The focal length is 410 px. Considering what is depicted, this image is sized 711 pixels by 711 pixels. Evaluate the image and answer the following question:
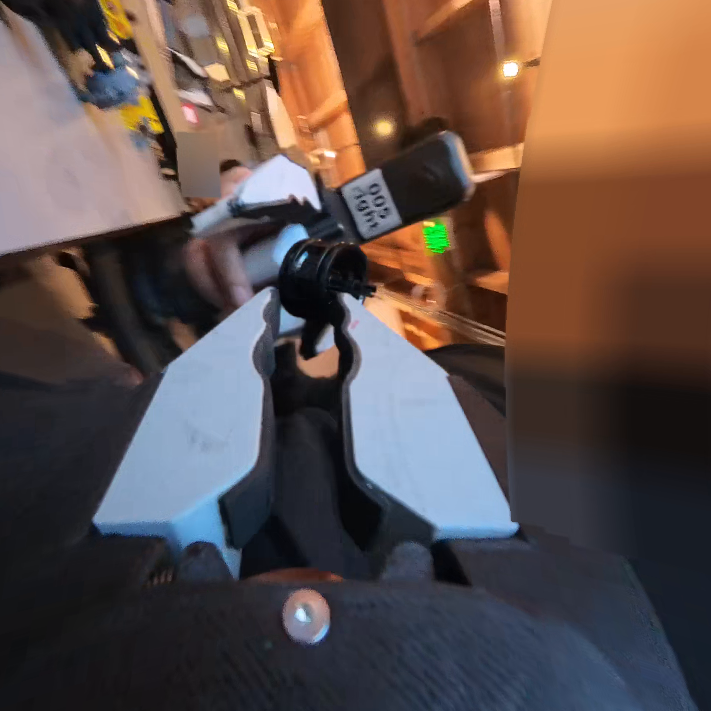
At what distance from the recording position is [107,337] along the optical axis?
49.1 centimetres

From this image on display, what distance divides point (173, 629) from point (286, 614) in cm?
1.4

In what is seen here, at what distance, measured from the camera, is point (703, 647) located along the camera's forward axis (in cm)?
20.6

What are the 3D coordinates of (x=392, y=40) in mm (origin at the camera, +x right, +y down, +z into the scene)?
(326, -2994, 3722)

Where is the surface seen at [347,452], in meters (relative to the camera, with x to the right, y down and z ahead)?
(-0.002, 0.018, 0.078)

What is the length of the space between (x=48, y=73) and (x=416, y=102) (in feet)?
15.061

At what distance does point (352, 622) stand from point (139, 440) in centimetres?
5.0

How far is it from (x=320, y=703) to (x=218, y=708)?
0.011 m

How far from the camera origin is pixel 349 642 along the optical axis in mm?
50

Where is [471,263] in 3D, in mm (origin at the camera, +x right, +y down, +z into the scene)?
(1316, -1110, 4897)

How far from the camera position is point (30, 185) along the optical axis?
9.0 cm

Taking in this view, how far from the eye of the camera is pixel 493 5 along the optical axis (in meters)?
2.702

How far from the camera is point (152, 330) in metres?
0.478

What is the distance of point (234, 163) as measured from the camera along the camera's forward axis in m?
0.840

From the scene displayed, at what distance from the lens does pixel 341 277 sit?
143mm

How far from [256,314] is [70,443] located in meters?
0.164

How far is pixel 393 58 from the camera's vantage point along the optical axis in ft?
12.603
